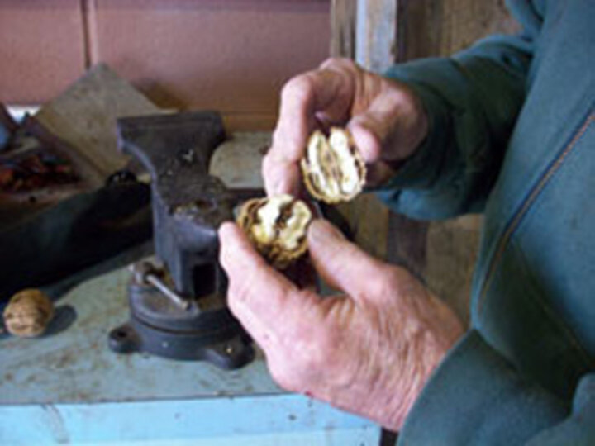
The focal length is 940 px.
[INFO] the bolt located at (153, 279) distance to camera: 68.9 centimetres
[INFO] farther one between the walnut shell located at (277, 227) and the metal rod: the metal rod
[INFO] the walnut shell located at (277, 227) span across: 4.0 centimetres
